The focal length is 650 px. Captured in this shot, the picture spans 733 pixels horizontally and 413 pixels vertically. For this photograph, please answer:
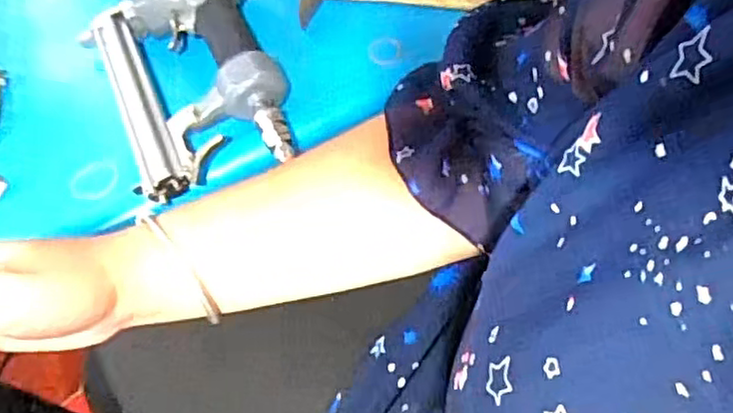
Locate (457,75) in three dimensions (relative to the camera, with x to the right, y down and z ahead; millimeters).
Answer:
(43, -63, 306)

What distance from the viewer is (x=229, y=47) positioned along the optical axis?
560 millimetres

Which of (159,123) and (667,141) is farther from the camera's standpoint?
(159,123)

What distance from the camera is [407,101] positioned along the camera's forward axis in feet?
1.204

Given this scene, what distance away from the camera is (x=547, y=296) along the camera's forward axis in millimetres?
238

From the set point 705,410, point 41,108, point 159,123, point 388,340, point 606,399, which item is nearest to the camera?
point 705,410

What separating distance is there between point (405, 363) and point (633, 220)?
0.243 m

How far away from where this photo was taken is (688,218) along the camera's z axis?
19.2cm

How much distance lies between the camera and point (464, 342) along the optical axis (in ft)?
0.947

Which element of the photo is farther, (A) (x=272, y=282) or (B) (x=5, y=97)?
(B) (x=5, y=97)

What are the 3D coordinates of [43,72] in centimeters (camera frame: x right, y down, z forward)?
(-32.0, -13.3, 63.1)

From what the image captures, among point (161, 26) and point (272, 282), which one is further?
point (161, 26)

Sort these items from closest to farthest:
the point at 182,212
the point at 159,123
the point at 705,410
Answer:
the point at 705,410, the point at 182,212, the point at 159,123

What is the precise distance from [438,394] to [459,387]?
12.4 cm

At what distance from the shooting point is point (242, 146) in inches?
22.01

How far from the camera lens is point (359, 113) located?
0.579 meters

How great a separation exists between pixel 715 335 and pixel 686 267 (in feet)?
0.060

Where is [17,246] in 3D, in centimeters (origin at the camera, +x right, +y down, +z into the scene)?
(-15.9, 1.7, 30.1)

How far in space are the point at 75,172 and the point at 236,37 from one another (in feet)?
0.600

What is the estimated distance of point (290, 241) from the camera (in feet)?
1.179

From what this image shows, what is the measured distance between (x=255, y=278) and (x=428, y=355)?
13.0 cm

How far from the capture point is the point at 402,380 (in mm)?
425

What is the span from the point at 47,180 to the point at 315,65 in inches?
10.09
